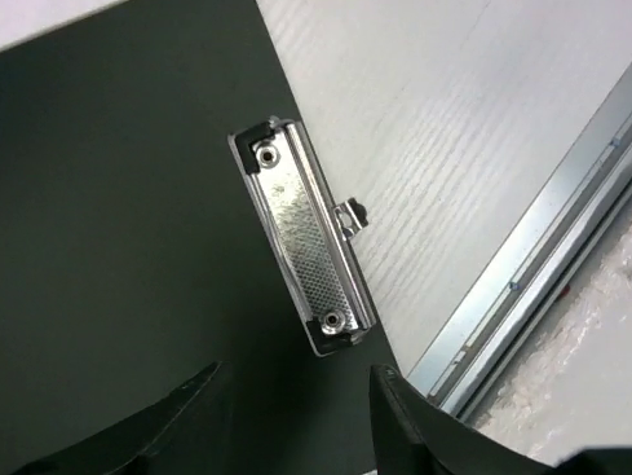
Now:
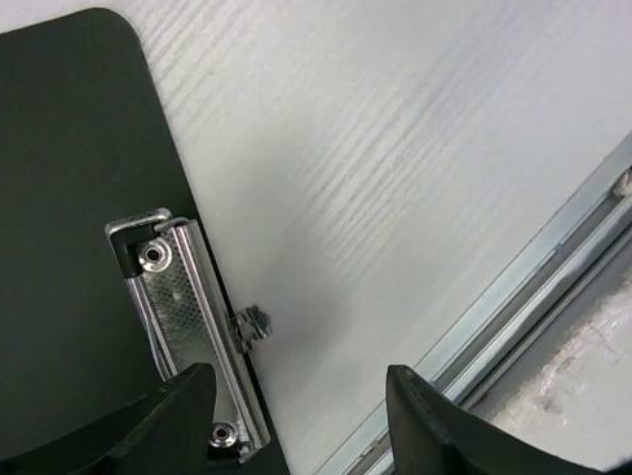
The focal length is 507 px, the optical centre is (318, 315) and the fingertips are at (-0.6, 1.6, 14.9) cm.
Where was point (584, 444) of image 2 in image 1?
out of view
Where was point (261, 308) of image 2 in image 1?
[358, 200]
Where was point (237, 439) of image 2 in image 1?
[346, 324]
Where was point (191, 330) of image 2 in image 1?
[301, 221]
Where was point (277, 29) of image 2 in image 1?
out of view
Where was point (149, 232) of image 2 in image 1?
[263, 130]
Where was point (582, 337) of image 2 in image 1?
out of view
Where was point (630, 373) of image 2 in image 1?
out of view
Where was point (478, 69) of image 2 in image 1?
out of view
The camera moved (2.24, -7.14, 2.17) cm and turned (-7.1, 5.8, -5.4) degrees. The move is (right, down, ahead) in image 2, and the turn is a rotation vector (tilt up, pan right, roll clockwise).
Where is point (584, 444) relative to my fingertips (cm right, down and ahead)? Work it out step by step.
Same point in image 1: out of view, so can't triangulate
Depth ≈ 22.0 cm
Right of the camera ≈ 11.7 cm
Down from the camera ≈ 5.6 cm
From the fingertips = (right, down, depth) - fingertips = (11.7, 5.6, 22.0) - (-0.6, 1.6, 14.9) = (12.3, 4.0, 7.1) cm
Between the fingers? no
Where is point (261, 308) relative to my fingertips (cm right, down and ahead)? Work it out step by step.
Same point in image 1: (358, 200)
Lens distortion: small
With the camera's turn undone = (358, 200) rotated by (7.1, -5.8, 5.4) degrees = (321, 134)
Shift in y = 134 - 308 = -174 px
Pixels from centre = 134 - 315 = -181 px
Depth = (focal length × move down - pixels from centre × move ahead) / shift = (507 × (-7.14) - (-181) × 2.17) / (-174) = (-3619.98 - (-392.77)) / (-174) = -3227.21 / (-174) = 18.5 cm
Right of the camera = (x - centre x) × depth / focal length = (261 - 318) × 18.5 / 507 = -2.1 cm
Down from the camera = (y - centre y) × depth / focal length = (308 - 315) × 18.5 / 507 = -0.3 cm
From the fingertips = (right, down, depth) - fingertips = (-2.1, -0.3, 18.5) - (-0.6, 1.6, 14.9) = (-1.5, -1.9, 3.6) cm
Between the fingers? no
